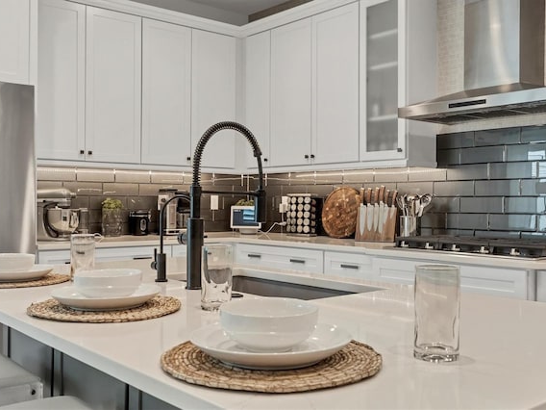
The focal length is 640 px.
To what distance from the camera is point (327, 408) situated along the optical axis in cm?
80

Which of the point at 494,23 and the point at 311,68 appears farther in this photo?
the point at 311,68

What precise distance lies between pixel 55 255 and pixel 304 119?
6.38ft

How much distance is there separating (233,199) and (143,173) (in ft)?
3.13

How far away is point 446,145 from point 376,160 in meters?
0.46

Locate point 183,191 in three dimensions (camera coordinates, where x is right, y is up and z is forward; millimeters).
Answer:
(-728, 113, 5228)

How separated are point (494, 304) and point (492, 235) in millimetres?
2292

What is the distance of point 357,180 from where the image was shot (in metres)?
4.73

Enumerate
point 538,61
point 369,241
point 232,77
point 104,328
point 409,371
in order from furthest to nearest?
1. point 232,77
2. point 369,241
3. point 538,61
4. point 104,328
5. point 409,371

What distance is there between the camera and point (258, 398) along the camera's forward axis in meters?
0.84

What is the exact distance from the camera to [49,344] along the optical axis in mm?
1277

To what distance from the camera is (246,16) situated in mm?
5752

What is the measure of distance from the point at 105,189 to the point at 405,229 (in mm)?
2247

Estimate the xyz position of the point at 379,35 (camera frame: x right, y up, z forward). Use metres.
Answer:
(0.69, 1.10, 4.17)

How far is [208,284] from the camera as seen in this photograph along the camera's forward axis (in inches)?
59.1

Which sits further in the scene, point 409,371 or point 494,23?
point 494,23

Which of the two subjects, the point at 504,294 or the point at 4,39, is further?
the point at 4,39

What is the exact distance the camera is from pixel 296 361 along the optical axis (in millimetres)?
939

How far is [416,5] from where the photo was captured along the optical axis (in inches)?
161

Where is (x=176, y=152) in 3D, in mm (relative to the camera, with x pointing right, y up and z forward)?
(-720, 390, 4806)

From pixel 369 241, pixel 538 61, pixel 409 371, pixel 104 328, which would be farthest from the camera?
pixel 369 241

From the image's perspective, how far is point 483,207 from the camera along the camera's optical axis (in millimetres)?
3893

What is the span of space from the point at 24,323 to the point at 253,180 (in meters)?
4.31
